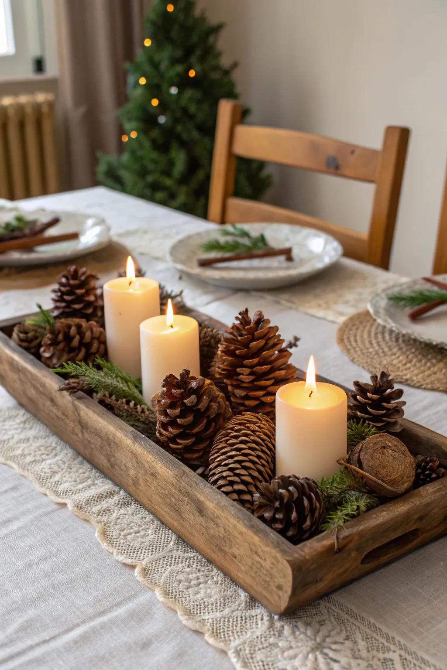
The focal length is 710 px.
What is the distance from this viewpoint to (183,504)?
57 centimetres

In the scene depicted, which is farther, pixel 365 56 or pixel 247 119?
pixel 247 119

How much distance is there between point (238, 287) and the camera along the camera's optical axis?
1.16 m

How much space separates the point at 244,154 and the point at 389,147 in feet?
1.35

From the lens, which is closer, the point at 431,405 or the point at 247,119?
the point at 431,405

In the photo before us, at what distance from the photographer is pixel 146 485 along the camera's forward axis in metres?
0.62

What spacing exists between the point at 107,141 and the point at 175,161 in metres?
0.66

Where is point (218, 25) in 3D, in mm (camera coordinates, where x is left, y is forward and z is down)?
(21, 2672, -1175)

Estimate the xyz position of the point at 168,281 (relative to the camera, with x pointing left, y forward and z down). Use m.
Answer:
(0.10, 1.22, -0.09)

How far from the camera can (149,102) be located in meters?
2.73

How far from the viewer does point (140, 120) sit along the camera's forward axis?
2.77 metres

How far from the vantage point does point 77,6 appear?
2.99 meters

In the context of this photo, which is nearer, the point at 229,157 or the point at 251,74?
the point at 229,157

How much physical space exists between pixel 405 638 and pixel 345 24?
262 cm

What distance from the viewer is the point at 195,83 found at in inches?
108

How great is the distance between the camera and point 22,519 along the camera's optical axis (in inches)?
25.0

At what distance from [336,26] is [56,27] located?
1.20 m

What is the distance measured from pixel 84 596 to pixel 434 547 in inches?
11.2

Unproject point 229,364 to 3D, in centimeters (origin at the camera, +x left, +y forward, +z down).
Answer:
(-1, 70, 3)

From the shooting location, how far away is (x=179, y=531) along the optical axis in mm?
596

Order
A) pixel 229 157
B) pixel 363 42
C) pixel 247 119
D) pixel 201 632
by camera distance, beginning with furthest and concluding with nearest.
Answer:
pixel 247 119 > pixel 363 42 > pixel 229 157 > pixel 201 632

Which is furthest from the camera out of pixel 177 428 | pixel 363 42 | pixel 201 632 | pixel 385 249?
pixel 363 42

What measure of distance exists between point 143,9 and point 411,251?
5.31 feet
